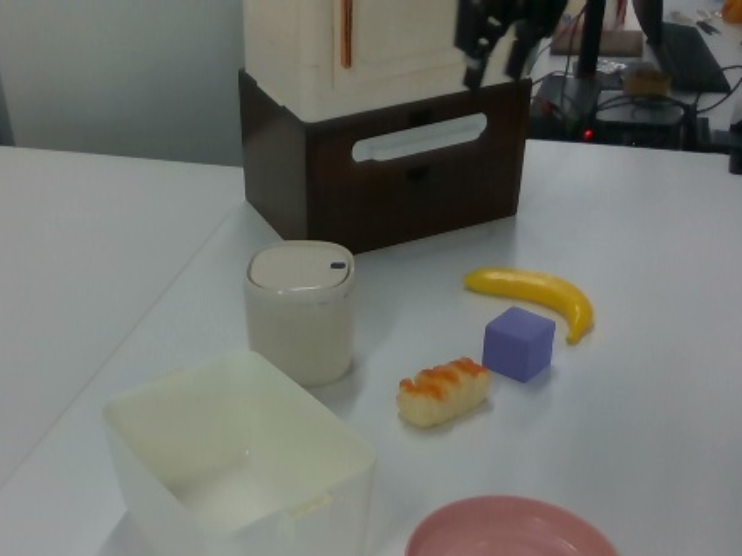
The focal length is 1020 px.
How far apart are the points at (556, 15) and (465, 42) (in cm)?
11.1
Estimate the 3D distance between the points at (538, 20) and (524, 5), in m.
0.027
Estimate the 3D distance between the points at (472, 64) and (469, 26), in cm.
5.3
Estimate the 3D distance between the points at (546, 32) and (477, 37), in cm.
10.3
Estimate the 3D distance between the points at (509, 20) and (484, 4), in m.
0.035
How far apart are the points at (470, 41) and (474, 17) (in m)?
0.026
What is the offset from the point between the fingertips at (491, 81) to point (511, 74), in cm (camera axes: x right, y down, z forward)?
2.4, -1.0, 0.9
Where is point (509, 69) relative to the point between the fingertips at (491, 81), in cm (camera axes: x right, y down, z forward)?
2.2, -1.6, 0.9
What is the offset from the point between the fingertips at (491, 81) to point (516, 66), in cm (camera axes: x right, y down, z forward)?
2.7, -1.6, 0.0
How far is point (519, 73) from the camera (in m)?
1.097
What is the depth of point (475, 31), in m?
1.014
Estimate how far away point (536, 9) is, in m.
1.031
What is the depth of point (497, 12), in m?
1.018
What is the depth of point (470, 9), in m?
0.998
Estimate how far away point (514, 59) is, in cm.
109.6
